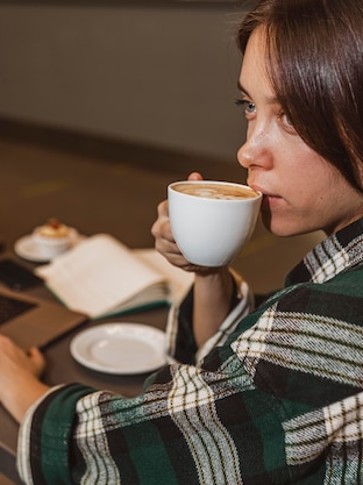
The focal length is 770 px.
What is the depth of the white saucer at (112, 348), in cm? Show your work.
Endpoints: (69, 348), (166, 348)
Actual span ≈ 14.7 cm
Span in pixels = 166 − 69 = 97 px
Depth = focal length × actual span / span in pixels = 770 × 14.7 / 97 = 116.7 cm
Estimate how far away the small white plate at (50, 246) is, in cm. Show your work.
Endpoints: (14, 244), (71, 249)
Actual span ≈ 11.8 cm
Span in pixels = √((71 − 14)² + (249 − 244)²) = 57 px
Depth = focal length × actual span / span in pixels = 770 × 11.8 / 57 = 159.4 cm
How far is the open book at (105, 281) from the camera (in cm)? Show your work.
Endpoints: (61, 301), (190, 273)
Actual span ≈ 23.5 cm
Span in pixels = √((190 − 61)² + (301 − 273)²) = 132 px
Depth = focal length × actual span / span in pixels = 770 × 23.5 / 132 = 137.1 cm
